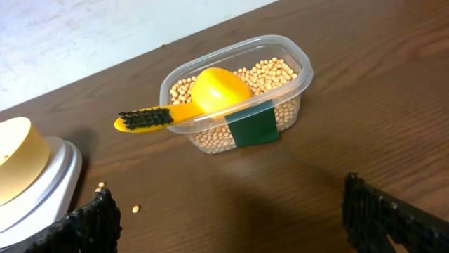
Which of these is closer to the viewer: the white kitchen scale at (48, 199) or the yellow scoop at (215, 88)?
the yellow scoop
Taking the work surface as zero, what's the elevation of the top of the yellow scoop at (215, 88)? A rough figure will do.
125mm
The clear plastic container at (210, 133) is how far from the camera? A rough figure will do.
229mm
